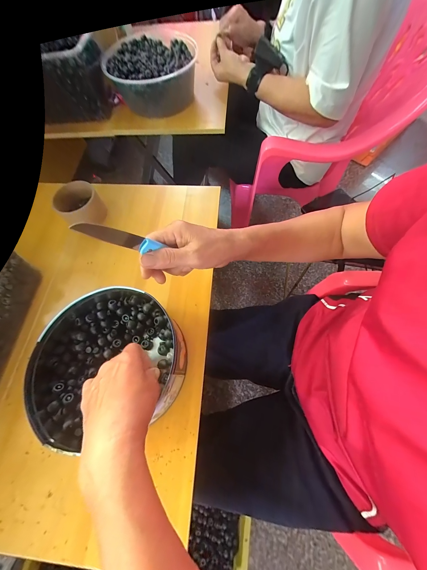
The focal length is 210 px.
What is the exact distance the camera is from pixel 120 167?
45.93 inches

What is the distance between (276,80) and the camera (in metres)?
0.503

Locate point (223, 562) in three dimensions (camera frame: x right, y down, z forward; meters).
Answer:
(0.023, 0.610, 0.461)

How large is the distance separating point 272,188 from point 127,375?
71.1 cm

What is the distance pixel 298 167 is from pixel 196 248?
1.846 feet

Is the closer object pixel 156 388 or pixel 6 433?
pixel 156 388

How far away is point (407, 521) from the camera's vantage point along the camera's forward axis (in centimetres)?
16.7

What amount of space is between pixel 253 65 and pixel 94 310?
68.0cm

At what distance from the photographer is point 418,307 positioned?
18.9 cm

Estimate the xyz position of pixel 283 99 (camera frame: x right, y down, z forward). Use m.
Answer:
(0.164, -0.435, 0.489)

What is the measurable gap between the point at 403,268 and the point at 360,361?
0.112m

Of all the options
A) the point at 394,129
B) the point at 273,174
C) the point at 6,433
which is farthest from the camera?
the point at 273,174

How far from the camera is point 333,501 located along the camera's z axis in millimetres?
321

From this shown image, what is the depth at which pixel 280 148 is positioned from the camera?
542mm

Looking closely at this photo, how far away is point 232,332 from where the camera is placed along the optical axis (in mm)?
452

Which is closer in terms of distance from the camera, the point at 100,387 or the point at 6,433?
the point at 100,387

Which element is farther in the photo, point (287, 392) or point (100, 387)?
point (287, 392)

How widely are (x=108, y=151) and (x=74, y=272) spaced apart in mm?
1037

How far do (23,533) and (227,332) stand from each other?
38.6 cm

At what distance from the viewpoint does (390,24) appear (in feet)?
1.218

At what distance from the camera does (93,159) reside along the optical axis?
3.707 feet

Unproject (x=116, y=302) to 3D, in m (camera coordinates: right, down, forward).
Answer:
(-0.149, 0.028, 0.321)

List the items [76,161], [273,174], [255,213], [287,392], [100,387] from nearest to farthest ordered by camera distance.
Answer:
[100,387], [287,392], [273,174], [76,161], [255,213]
